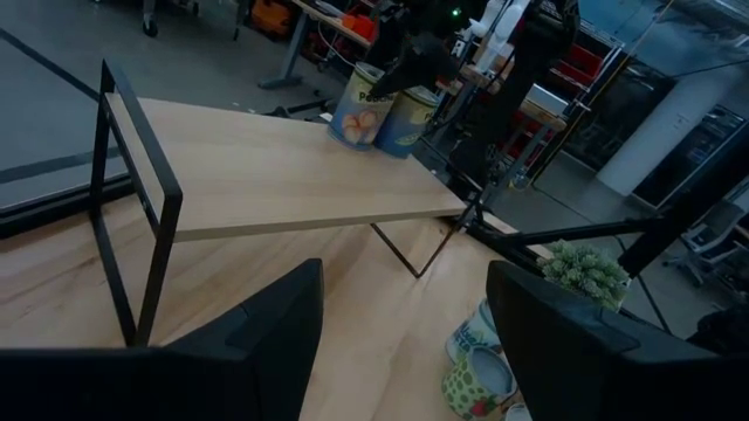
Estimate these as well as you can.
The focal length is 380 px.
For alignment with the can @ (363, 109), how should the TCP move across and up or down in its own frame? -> Left: 1.1 in and up: 0.6 in.
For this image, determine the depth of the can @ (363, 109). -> 19.2 in.
